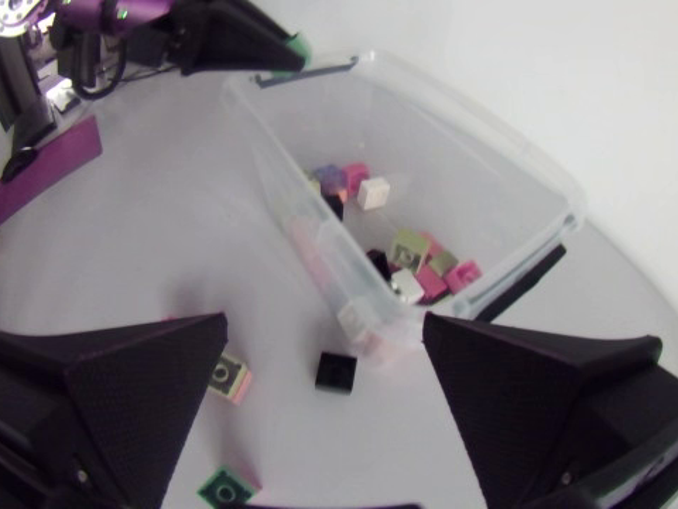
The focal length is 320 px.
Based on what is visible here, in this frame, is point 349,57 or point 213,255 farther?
point 213,255

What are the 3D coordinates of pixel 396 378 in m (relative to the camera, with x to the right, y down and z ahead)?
(0.054, 0.115, 0.281)

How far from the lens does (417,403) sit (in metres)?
0.27

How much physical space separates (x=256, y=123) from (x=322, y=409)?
0.790 feet

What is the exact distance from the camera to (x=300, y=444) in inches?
9.51

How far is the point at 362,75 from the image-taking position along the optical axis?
1.064ft

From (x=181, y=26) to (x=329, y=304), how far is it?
272 mm

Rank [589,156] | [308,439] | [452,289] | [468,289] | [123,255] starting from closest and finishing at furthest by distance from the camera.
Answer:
[468,289]
[308,439]
[452,289]
[123,255]
[589,156]

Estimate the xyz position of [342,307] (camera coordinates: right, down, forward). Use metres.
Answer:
(0.003, 0.049, 0.293)

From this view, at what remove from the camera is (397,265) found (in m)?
0.32

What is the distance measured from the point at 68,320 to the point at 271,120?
0.35 metres

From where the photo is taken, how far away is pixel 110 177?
1.442 ft

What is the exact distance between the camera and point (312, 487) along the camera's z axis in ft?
0.72

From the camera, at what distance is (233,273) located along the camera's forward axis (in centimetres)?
34.2

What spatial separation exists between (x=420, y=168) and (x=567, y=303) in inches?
10.03

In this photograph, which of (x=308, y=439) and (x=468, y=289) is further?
(x=308, y=439)

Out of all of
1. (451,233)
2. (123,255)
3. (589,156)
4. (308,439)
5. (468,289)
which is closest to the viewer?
(468,289)

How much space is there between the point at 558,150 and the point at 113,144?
81.8 centimetres

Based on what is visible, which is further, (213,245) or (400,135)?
(213,245)

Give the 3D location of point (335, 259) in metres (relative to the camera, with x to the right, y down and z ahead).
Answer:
(-0.002, 0.002, 0.154)

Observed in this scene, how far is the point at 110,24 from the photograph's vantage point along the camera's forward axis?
13.8cm

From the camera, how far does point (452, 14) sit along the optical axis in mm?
413

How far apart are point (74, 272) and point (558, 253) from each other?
52.2 cm
